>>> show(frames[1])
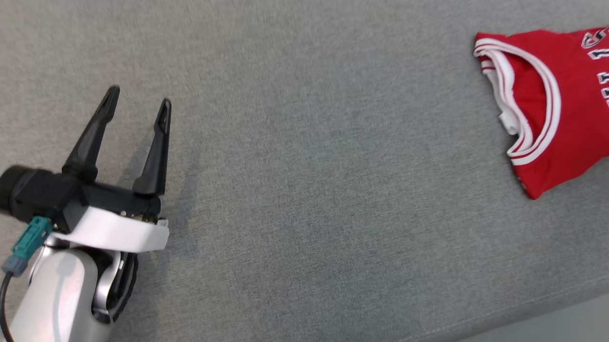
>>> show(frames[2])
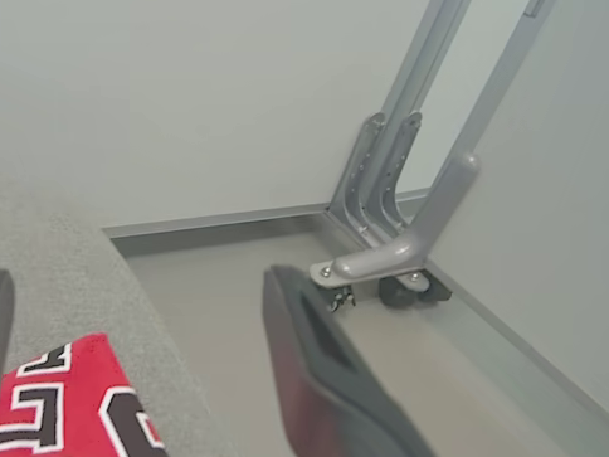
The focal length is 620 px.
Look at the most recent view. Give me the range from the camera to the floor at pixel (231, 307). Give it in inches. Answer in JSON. {"result_in": 31.4}
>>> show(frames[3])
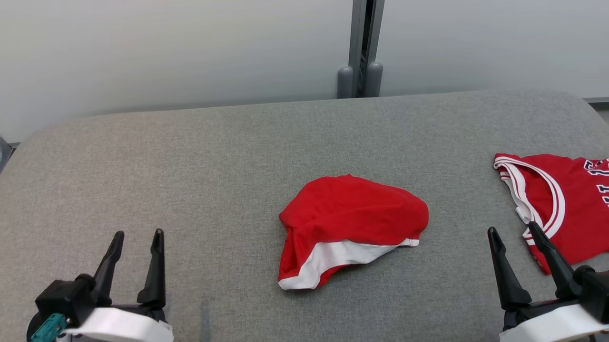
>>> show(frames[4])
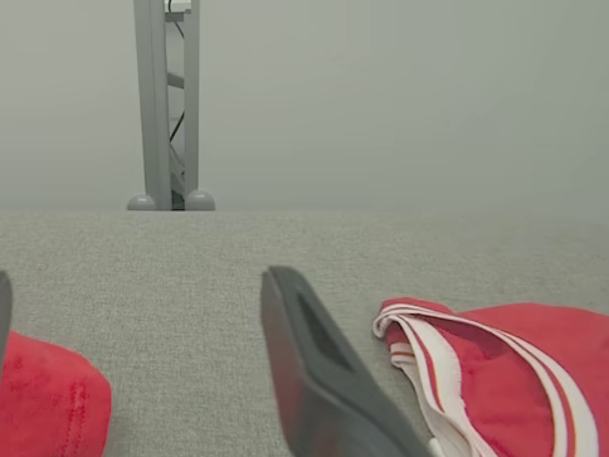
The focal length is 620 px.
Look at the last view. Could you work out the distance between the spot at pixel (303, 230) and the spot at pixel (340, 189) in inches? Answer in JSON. {"result_in": 13.7}
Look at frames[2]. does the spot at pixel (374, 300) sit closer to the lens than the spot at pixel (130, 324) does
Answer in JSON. {"result": false}
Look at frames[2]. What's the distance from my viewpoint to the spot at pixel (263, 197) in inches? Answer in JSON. {"result_in": 35.9}
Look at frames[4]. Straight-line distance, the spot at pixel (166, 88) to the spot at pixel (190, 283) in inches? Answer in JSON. {"result_in": 15.9}
